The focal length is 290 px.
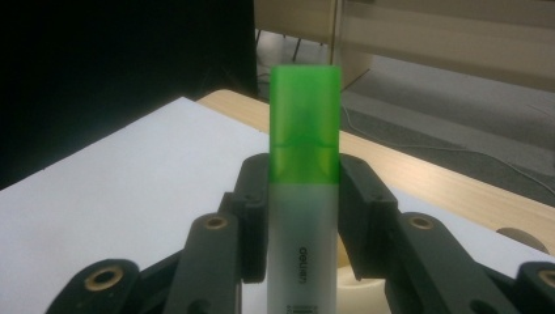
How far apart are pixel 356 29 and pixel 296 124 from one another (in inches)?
62.57

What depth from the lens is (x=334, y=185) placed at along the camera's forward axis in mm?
81

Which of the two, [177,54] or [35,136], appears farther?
[177,54]

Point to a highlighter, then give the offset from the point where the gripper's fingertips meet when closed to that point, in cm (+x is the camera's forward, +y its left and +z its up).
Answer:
[304,221], offset (-3.3, 0.1, -1.1)

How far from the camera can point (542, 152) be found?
1407 mm

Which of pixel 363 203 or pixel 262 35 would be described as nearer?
pixel 363 203

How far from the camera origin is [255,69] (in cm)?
137.3

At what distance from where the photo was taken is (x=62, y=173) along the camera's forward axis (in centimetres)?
39.3

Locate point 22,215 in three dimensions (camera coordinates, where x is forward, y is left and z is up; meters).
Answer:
(0.339, 0.305, -0.070)

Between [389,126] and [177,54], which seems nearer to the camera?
[177,54]

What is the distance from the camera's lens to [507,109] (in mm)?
1705

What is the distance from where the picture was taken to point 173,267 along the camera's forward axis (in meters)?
0.064

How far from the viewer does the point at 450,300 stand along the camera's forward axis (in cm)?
4.5

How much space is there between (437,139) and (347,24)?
776 millimetres

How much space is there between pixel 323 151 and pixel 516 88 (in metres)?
2.442

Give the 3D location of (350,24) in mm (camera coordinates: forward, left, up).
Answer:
(1466, -378, 688)

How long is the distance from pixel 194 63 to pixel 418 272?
1250mm

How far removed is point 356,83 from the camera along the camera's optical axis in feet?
6.613
